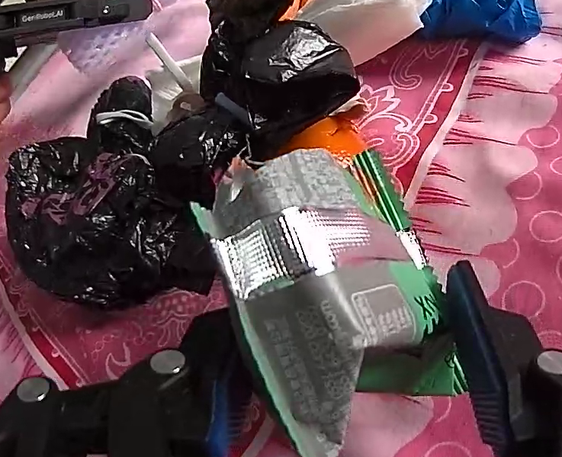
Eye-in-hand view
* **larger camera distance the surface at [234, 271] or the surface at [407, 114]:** the surface at [407, 114]
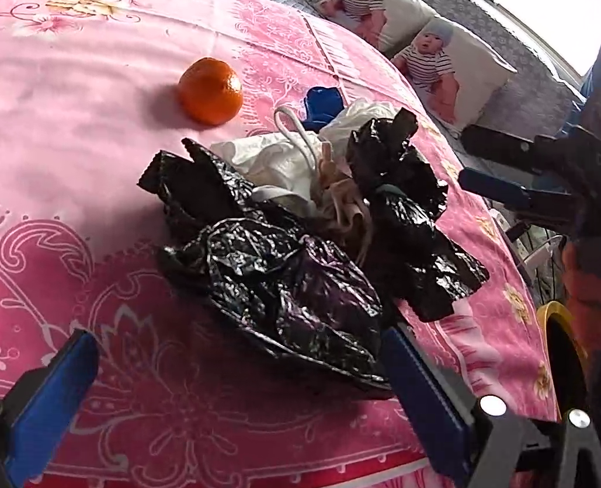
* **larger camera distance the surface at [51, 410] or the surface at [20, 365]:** the surface at [20, 365]
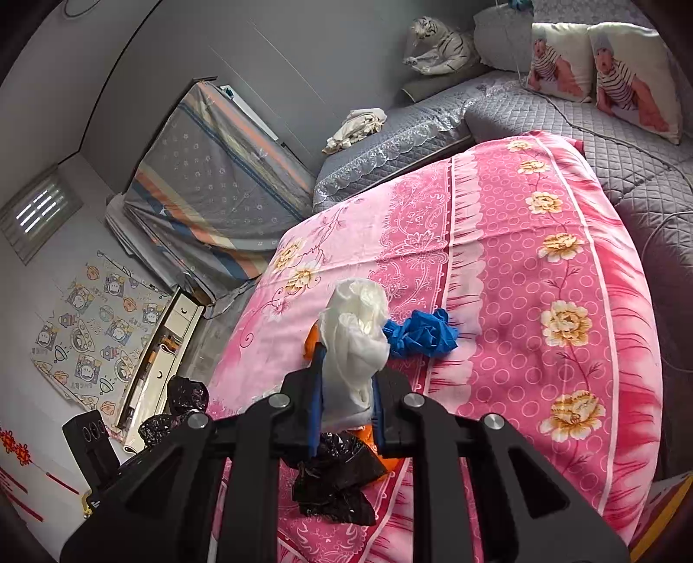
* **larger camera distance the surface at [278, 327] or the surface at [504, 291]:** the surface at [278, 327]
